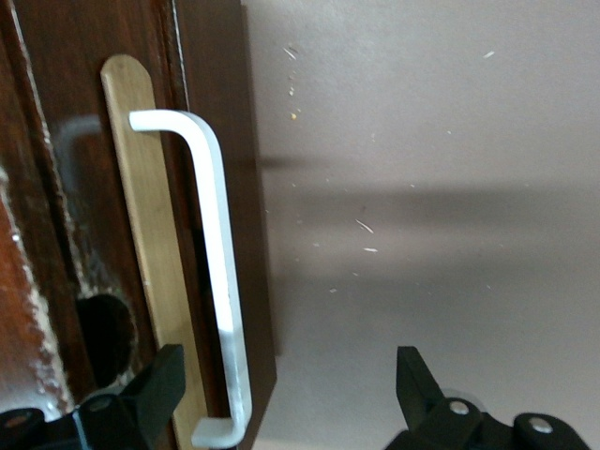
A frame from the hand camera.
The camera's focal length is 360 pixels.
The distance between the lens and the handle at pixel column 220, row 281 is 16 cm.
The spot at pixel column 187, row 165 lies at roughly 17 cm from the camera.
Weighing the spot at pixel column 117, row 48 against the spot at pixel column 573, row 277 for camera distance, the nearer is the spot at pixel column 117, row 48.
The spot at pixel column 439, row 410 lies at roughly 10 cm from the camera.
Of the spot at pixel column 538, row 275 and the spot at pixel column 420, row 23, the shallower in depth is the spot at pixel column 420, row 23.
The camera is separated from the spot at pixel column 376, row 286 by 31 cm.
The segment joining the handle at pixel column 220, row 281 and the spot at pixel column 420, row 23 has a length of 22 cm.
